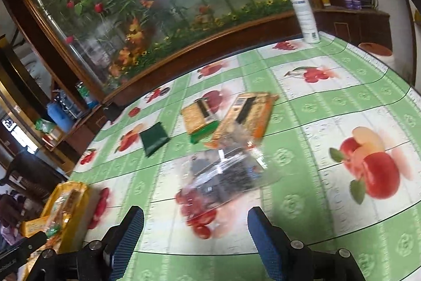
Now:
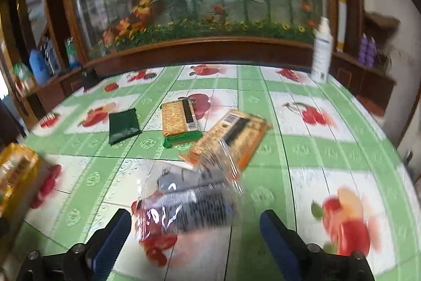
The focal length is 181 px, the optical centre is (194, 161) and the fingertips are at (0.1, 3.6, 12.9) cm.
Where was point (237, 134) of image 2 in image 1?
[247, 112]
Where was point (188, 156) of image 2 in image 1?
[210, 143]
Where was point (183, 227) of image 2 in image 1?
[218, 199]
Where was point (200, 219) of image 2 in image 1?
[230, 188]
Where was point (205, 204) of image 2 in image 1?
[231, 173]
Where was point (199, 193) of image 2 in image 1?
[223, 166]
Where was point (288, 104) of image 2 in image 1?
[289, 73]
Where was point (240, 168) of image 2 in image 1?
[256, 138]
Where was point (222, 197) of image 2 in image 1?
[242, 163]
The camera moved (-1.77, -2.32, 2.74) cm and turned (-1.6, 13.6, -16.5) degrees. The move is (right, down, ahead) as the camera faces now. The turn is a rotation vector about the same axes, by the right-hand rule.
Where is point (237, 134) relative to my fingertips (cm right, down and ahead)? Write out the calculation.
Match in image 1: (247, 112)
Lens distortion: too large to triangulate
Depth by eye ≈ 19.8 cm
Right of the camera = (x - centre x) * depth / focal length = (237 - 194) * 19.8 / 181 = 4.7 cm
Down from the camera = (y - centre y) * depth / focal length = (134 - 161) * 19.8 / 181 = -3.0 cm
Offset = (right, down, depth) - fingertips = (4.7, -3.0, 19.8) - (0.1, 3.6, 12.9) = (4.6, -6.6, 6.9) cm
Would closing now pinch that exact spot? no
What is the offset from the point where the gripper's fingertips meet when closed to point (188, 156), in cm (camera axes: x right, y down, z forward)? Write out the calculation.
Match in image 1: (210, 143)
Lens distortion: small
With the camera's turn undone = (210, 143) rotated by (1.6, -13.6, 16.5) degrees = (173, 137)
Disparity in y = 137 - 156 = -19 px
Pixels from centre = 137 - 161 = -24 px
Depth = (focal length * move down - pixels from centre * move ahead) / disparity = (181 * (-2.32) - (-24) * 2.74) / (-19) = (-419.92 - (-65.76)) / (-19) = -354.16 / (-19) = 18.6 cm
Right of the camera = (x - centre x) * depth / focal length = (188 - 194) * 18.6 / 181 = -0.6 cm
Down from the camera = (y - centre y) * depth / focal length = (156 - 161) * 18.6 / 181 = -0.5 cm
Offset = (right, down, depth) - fingertips = (-0.6, -0.5, 18.6) - (0.1, 3.6, 12.9) = (-0.7, -4.1, 5.7) cm
Would closing now pinch that exact spot? no
